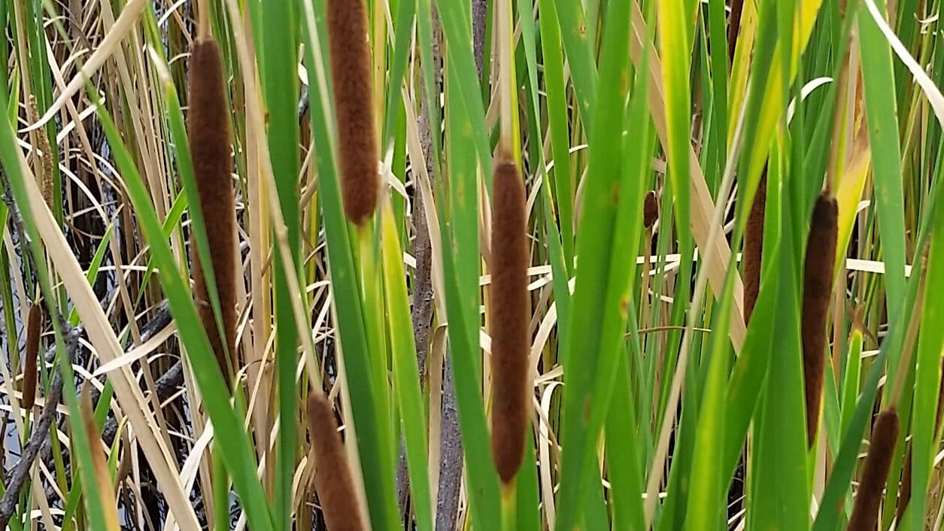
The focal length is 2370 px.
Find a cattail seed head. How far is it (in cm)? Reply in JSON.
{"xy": [214, 200], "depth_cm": 104.9}
